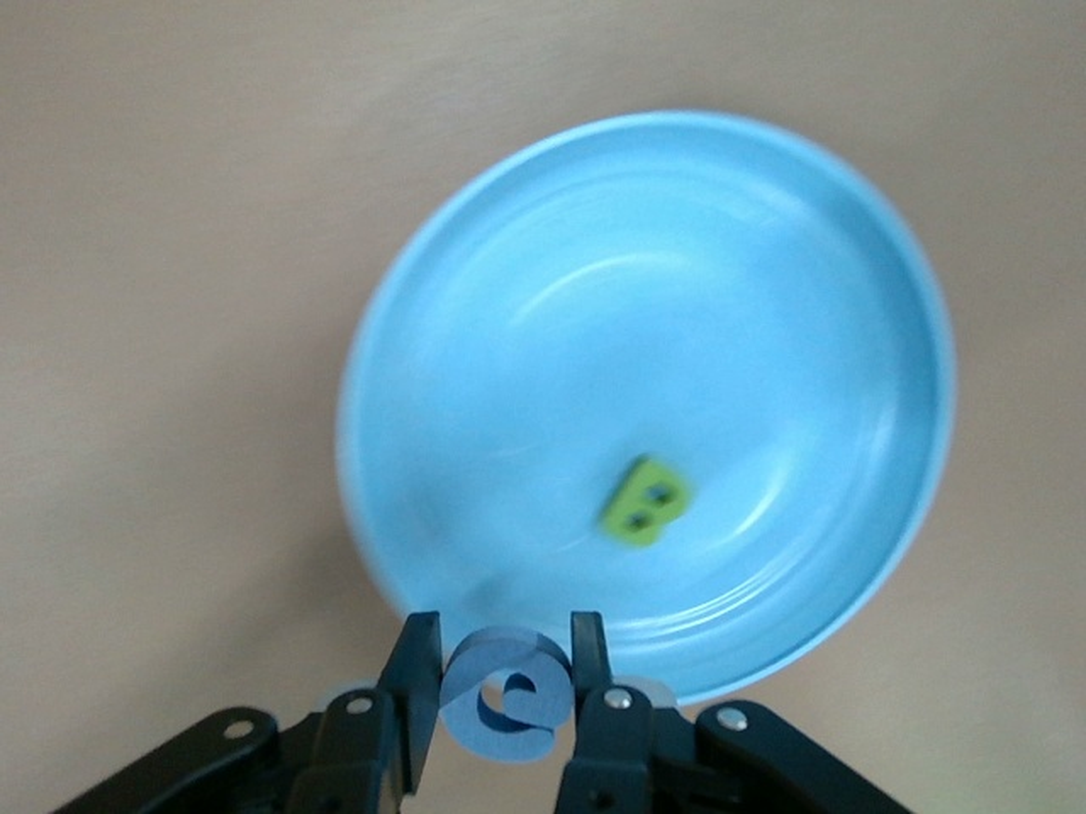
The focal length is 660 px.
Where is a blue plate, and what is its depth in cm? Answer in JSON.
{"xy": [509, 272], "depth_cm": 20.8}
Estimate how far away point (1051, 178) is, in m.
0.23
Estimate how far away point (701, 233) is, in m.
0.21
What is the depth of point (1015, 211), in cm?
23.2
